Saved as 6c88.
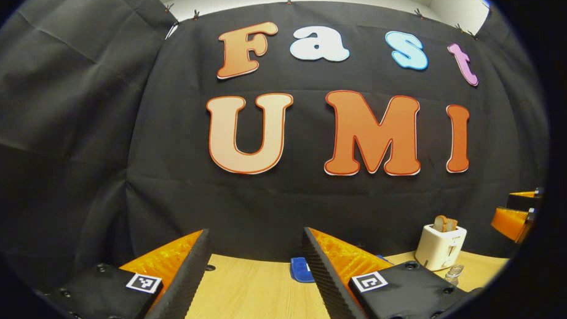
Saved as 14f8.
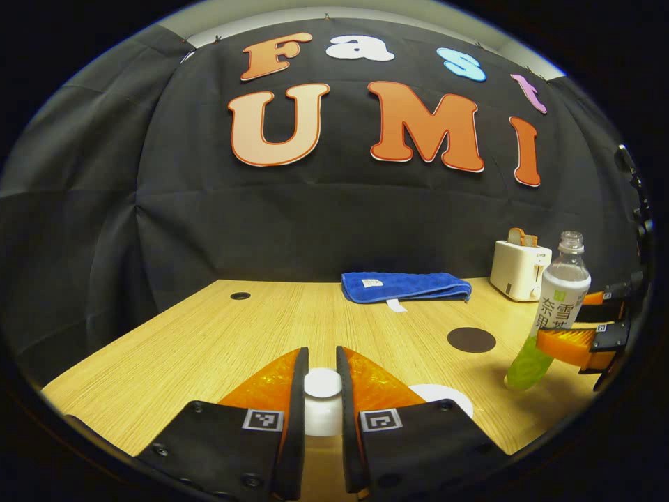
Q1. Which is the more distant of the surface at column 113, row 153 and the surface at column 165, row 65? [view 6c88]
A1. the surface at column 165, row 65

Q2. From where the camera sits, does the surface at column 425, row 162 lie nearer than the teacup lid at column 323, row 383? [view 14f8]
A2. no

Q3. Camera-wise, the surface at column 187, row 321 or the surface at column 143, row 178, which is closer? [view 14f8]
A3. the surface at column 187, row 321

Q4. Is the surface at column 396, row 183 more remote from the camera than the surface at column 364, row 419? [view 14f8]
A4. yes

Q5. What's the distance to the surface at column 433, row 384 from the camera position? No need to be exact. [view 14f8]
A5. around 23 centimeters

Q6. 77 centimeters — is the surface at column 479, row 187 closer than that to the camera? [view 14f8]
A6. yes

